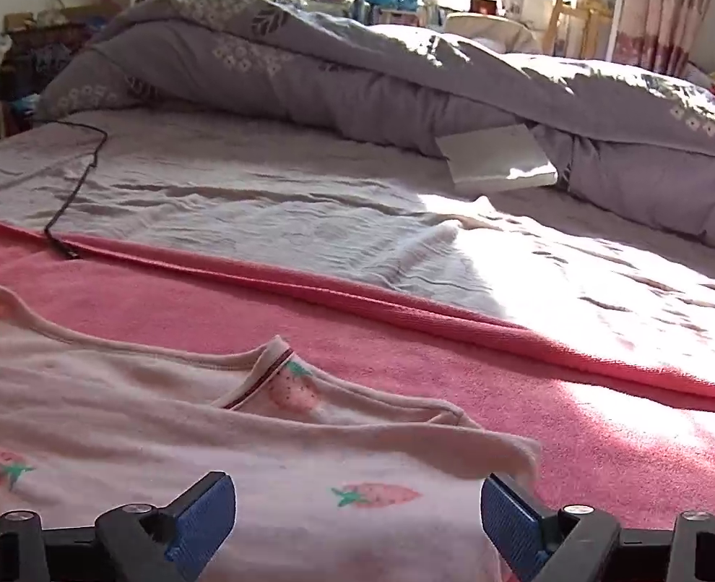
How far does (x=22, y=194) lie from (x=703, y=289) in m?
0.750

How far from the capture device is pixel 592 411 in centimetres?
28.7

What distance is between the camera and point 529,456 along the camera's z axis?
0.664ft

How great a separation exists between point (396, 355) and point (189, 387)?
0.120 m

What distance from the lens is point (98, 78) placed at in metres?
0.886

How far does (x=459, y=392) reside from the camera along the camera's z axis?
285mm

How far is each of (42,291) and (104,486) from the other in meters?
0.196

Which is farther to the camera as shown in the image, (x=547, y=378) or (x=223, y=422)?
(x=547, y=378)

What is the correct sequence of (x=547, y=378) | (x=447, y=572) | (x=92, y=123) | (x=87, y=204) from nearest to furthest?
1. (x=447, y=572)
2. (x=547, y=378)
3. (x=87, y=204)
4. (x=92, y=123)

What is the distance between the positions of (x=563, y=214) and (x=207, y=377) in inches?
22.04

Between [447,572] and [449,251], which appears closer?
[447,572]

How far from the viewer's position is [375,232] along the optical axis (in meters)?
0.494

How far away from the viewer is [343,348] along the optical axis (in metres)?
0.306

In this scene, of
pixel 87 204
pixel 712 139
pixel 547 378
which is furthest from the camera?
pixel 712 139

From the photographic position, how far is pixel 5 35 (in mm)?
1505

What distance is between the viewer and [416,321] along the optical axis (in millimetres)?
336

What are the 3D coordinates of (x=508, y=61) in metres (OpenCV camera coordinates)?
(0.242, -0.380, 0.807)

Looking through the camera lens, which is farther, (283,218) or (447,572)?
(283,218)

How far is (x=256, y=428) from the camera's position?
0.703ft

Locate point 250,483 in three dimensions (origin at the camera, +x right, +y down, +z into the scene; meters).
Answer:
(-0.038, 0.067, 0.181)

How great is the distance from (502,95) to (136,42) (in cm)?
65.9

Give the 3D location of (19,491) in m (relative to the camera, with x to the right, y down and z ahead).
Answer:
(-0.123, 0.069, 0.159)

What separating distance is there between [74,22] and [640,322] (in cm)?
209.1
